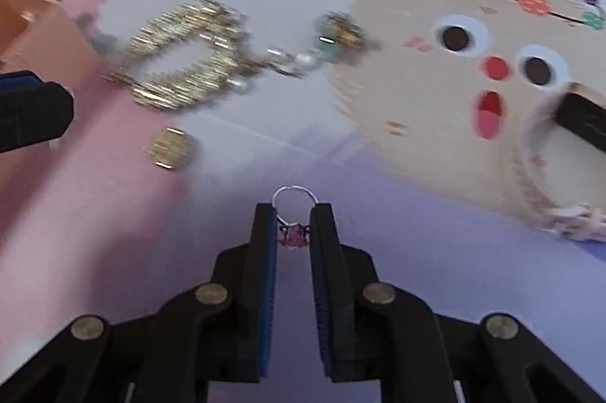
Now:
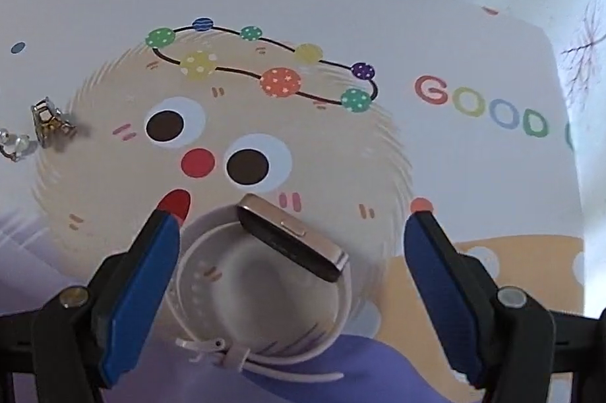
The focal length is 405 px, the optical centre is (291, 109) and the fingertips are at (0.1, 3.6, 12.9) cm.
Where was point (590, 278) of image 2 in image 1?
out of view
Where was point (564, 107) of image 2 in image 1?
out of view
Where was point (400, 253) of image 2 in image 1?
out of view
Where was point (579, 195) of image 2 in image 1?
out of view
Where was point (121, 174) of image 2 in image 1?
[430, 81]
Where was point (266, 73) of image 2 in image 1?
out of view
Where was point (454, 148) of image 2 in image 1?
out of view
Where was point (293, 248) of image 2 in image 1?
out of view
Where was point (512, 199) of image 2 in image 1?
out of view
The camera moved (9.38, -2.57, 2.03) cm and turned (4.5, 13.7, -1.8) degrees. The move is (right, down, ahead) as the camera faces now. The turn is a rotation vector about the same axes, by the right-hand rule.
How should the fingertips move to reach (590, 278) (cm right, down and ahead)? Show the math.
Same point in image 1: out of view, so can't triangulate
Depth ≈ 13.8 cm
Right of the camera ≈ 13.9 cm
Down from the camera ≈ 7.9 cm
From the fingertips = (right, down, depth) − fingertips = (13.9, 7.9, 13.8) − (0.1, 3.6, 12.9) = (13.8, 4.3, 0.9) cm
Is that point where the fingertips would close? no
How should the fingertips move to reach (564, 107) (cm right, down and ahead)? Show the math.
Same point in image 1: out of view, so can't triangulate
Depth ≈ 20.4 cm
Right of the camera ≈ 16.4 cm
Down from the camera ≈ -0.1 cm
From the fingertips = (right, down, depth) − fingertips = (16.4, -0.1, 20.4) − (0.1, 3.6, 12.9) = (16.3, -3.7, 7.5) cm
Is that point where the fingertips would close? no
